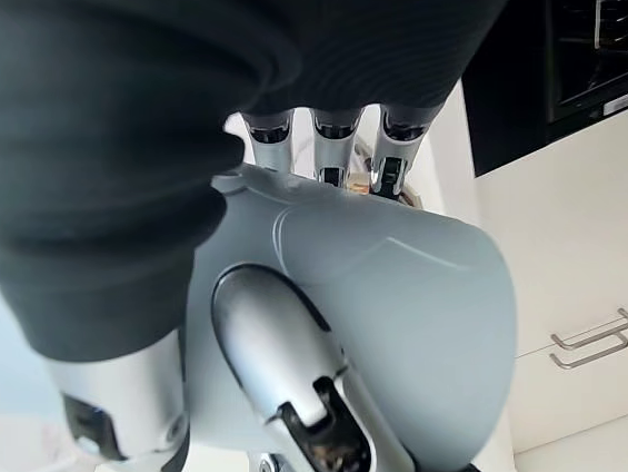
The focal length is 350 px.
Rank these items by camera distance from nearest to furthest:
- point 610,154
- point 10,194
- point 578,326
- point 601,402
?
point 10,194
point 610,154
point 578,326
point 601,402

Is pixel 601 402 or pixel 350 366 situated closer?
pixel 350 366

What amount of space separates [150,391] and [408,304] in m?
0.065

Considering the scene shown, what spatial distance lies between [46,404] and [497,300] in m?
0.129

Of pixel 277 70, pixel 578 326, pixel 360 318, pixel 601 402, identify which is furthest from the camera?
pixel 601 402

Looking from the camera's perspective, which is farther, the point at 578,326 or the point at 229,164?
the point at 578,326

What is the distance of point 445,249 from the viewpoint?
0.099 meters

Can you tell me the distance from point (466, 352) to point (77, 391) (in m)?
0.091

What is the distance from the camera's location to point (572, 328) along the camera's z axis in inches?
25.16

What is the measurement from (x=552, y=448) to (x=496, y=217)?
73.5 cm

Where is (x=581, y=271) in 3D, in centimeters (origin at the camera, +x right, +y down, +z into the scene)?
(40.7, 5.4, 55.4)

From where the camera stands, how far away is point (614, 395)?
80.9cm

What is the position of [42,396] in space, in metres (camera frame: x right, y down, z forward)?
(-0.074, 0.044, 0.091)

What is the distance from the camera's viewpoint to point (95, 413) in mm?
62

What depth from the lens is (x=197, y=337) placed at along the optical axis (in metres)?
0.088

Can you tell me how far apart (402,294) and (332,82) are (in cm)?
5.5

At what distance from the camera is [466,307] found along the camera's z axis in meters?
0.097

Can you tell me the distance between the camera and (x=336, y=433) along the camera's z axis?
7.0cm

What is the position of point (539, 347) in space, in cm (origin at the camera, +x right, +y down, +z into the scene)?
(41.2, 20.5, 65.8)

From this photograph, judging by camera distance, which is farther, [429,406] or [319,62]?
[429,406]

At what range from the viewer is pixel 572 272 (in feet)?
1.811

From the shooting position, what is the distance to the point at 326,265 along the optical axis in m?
0.092

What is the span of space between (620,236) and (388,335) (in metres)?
0.603
